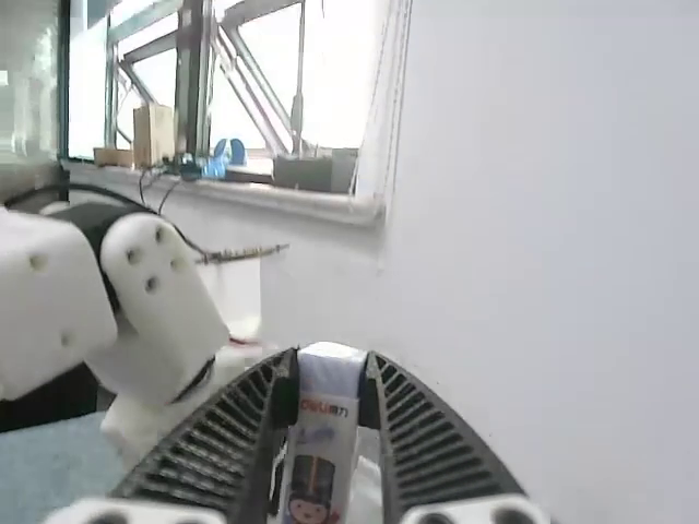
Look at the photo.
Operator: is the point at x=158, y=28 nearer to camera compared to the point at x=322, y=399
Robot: no
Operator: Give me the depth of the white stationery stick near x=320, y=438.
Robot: about 118 millimetres
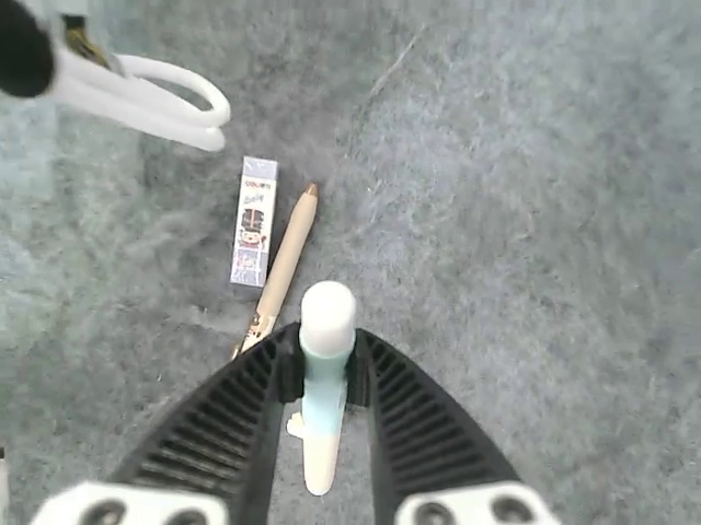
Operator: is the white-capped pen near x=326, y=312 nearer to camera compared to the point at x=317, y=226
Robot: yes
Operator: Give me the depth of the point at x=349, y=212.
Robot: about 249 millimetres
